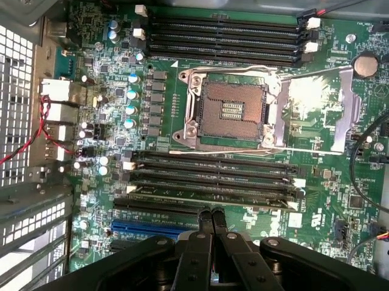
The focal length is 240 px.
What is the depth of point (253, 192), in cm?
21.8
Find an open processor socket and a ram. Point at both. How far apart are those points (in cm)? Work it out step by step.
Open processor socket: at (234, 112), depth ≈ 21.8 cm
Ram: at (213, 195), depth ≈ 22.1 cm
Gap across the image ≈ 7.9 cm
Depth gap = 22.1 − 21.8 = 0.3 cm
Distance = √(gap across the image² + depth gap²) = √(7.9² + 0.3²) = 7.9 cm
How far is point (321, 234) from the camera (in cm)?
21.9
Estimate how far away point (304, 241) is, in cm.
22.0
